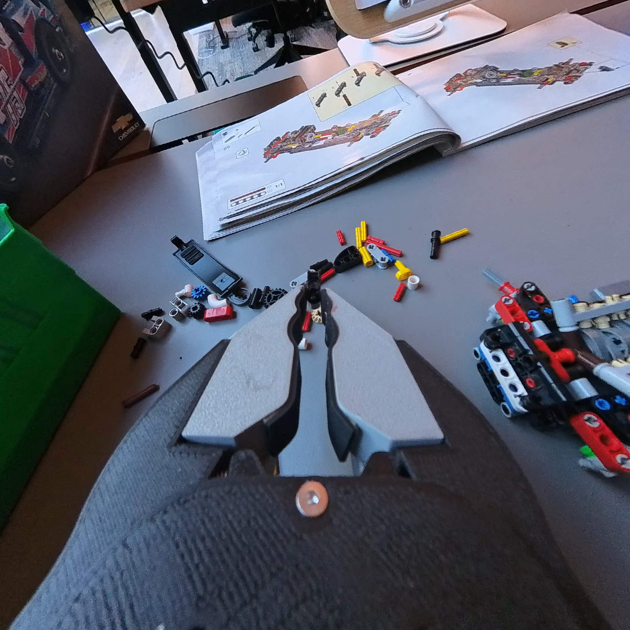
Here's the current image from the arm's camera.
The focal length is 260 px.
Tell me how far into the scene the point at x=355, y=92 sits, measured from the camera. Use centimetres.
It's 32 centimetres away.
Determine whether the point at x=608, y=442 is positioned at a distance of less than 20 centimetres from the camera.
yep
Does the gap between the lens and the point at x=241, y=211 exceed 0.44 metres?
nope
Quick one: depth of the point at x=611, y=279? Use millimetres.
Depth: 172 millimetres.
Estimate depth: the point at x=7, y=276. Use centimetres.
Estimated at 15 centimetres.
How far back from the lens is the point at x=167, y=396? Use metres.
Around 0.07 metres.
